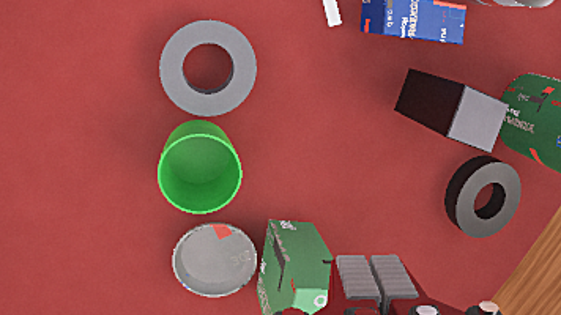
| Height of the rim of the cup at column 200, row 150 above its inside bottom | 43 mm |
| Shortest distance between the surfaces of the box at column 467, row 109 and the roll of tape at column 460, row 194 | 45 mm |
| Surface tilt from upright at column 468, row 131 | 90° |
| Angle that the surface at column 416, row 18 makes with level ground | 0° |
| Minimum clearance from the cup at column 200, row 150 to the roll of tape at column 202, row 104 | 5 mm |
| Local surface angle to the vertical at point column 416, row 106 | 0° |
